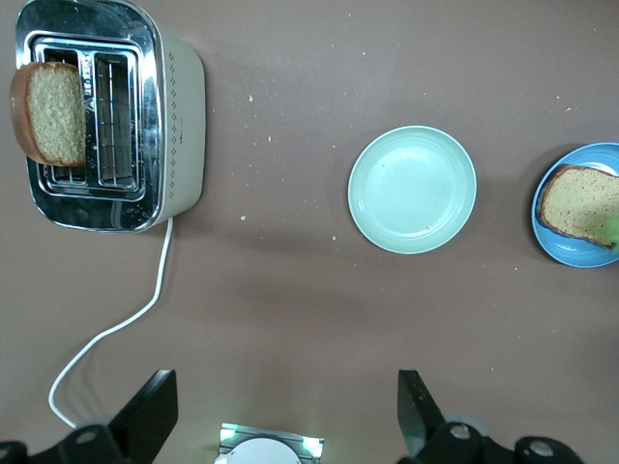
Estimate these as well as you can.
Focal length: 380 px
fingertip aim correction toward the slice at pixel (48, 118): Left: 25.9 cm, up: 16.3 cm.
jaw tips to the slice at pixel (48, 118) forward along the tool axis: 22.9 cm.
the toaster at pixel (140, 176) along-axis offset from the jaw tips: 26.4 cm.
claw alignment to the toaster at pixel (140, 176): Left: 18.3 cm, up: 10.6 cm.
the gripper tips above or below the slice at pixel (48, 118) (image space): Below.
